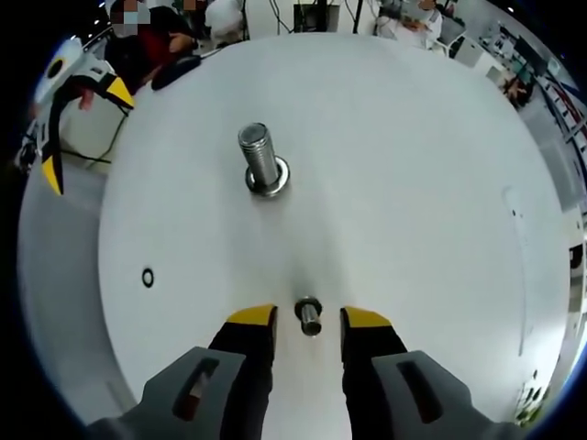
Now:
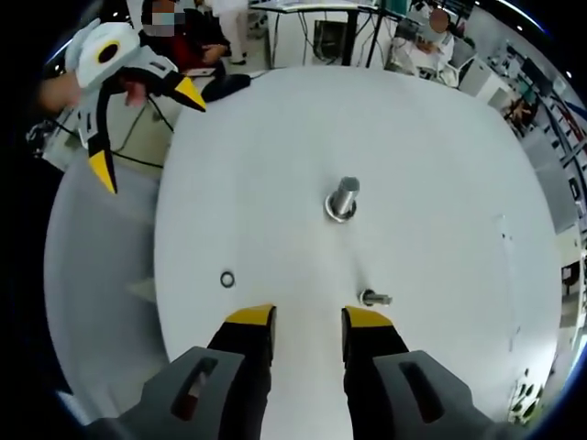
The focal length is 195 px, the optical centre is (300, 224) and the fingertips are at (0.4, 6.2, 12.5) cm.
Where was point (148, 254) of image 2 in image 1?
[95, 253]
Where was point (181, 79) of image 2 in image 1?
[113, 80]
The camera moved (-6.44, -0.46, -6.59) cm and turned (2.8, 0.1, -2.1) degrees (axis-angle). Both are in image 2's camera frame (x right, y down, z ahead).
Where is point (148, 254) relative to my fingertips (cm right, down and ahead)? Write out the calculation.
Same point in image 1: (95, 253)
Lens distortion: too large to triangulate
Estimated depth ≈ 21.8 cm
Right of the camera ≈ -22.1 cm
Down from the camera ≈ 4.4 cm
Offset = (right, down, depth) − fingertips = (-22.1, 4.4, 21.8) − (0.4, 6.2, 12.5) = (-22.5, -1.8, 9.3) cm
Between the fingers? no
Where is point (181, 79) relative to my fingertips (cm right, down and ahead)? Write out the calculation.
Same point in image 1: (113, 80)
Lens distortion: too large to triangulate
Estimated depth ≈ 13.6 cm
Right of the camera ≈ -12.9 cm
Down from the camera ≈ -15.7 cm
Offset = (right, down, depth) − fingertips = (-12.9, -15.7, 13.6) − (0.4, 6.2, 12.5) = (-13.3, -21.9, 1.1) cm
Between the fingers? no
